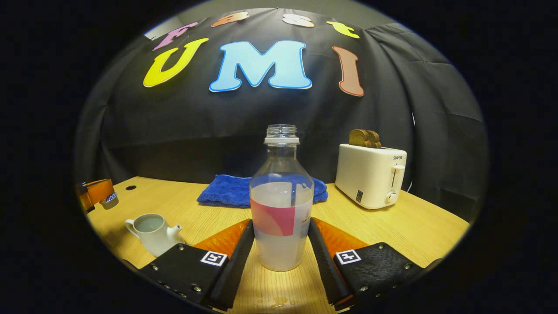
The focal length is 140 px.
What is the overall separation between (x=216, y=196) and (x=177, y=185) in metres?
0.263

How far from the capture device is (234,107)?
1.331 feet

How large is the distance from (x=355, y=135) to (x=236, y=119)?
0.372 metres

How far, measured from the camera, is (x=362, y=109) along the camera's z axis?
0.471 m

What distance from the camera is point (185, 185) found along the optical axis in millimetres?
426

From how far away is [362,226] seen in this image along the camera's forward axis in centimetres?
21.4

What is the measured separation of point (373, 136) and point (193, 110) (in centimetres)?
57.9

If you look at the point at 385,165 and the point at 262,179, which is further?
the point at 385,165

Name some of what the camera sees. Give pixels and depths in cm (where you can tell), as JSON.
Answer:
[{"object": "open teapot", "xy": [152, 231]}, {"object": "toaster", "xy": [370, 174], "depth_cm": 26.0}, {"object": "uncapped water bottle", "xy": [281, 205]}, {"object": "blue towel", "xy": [226, 189], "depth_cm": 34.6}]

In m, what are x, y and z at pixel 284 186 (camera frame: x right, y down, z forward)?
(0.003, 0.021, 0.099)

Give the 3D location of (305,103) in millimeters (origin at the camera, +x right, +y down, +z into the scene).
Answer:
(91, -223, 432)

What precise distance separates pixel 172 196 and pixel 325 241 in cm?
44.4

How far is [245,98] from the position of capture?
1.322ft

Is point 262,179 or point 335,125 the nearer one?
point 262,179

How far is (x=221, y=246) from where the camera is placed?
0.079 metres

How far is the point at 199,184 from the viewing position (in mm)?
450

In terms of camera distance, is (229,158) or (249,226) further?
(229,158)

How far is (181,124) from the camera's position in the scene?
1.286 ft
